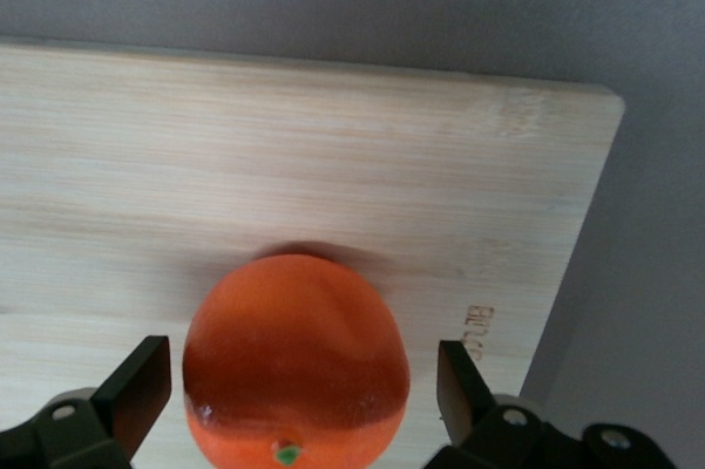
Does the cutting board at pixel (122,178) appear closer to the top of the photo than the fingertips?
Yes
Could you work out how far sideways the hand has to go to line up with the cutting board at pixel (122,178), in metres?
Left by 0.063 metres
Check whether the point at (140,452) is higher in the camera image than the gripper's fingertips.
No
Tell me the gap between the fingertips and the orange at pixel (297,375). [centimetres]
Approx. 4.1 centimetres
